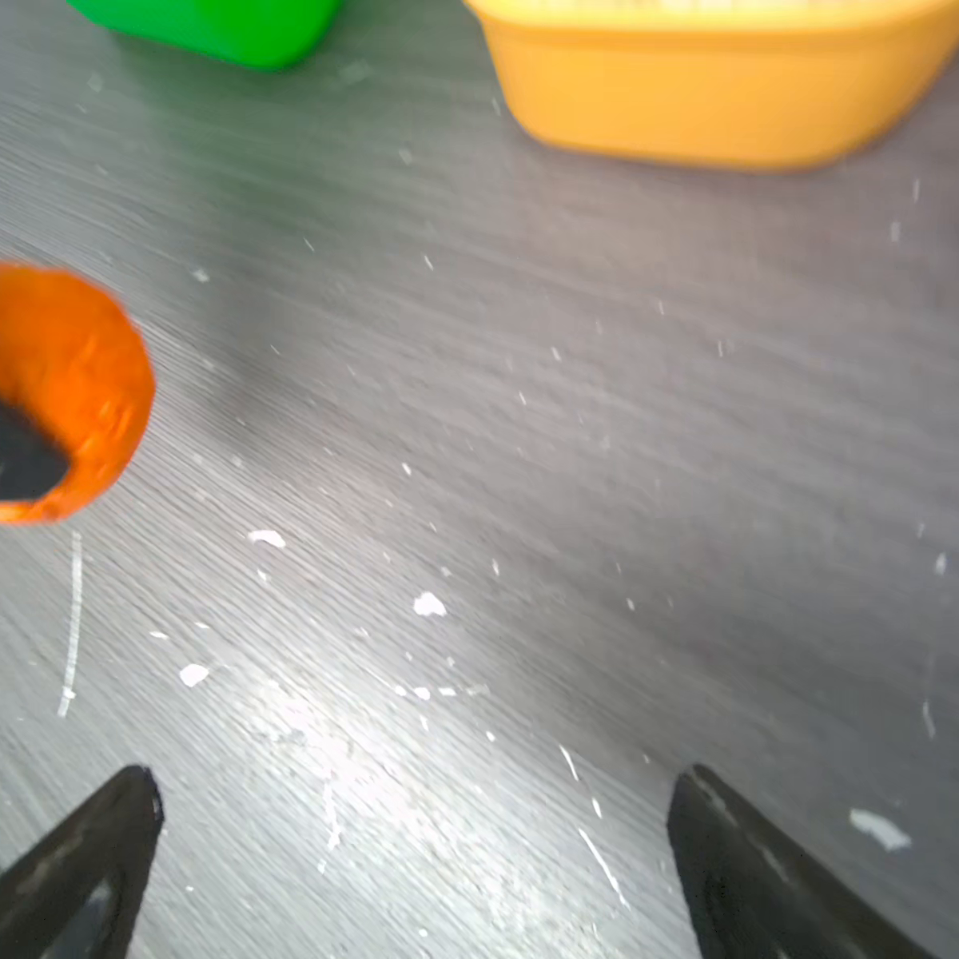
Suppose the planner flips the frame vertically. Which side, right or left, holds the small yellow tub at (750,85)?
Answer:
right
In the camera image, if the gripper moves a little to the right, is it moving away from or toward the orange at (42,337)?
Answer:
away from
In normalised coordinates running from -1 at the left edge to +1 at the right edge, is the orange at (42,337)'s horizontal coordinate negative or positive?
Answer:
negative
